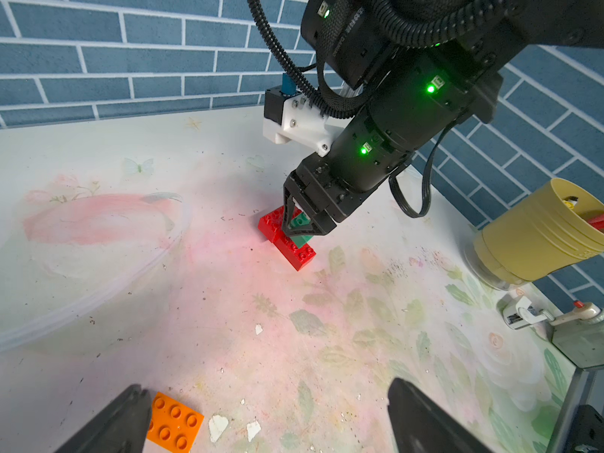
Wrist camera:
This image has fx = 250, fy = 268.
When handing tools across in bottom-to-top image order, which of the green lego brick at x=301, y=242 or the orange brick at x=173, y=428 passes over first?
=> the orange brick
If a robot told to pick up whichever of the orange brick at x=173, y=428 or the green lego brick at x=301, y=242 is on the right grabbed the wrong one, which did it grab?
=> the orange brick
If this photo were flipped horizontally, which side of the green lego brick at x=301, y=242 would the orange brick at x=173, y=428 appear on, left or right?
=> right
If an ultrasonic sensor beside the lens pinged both, which echo would return last: the orange brick at x=173, y=428 or the green lego brick at x=301, y=242?
=> the green lego brick
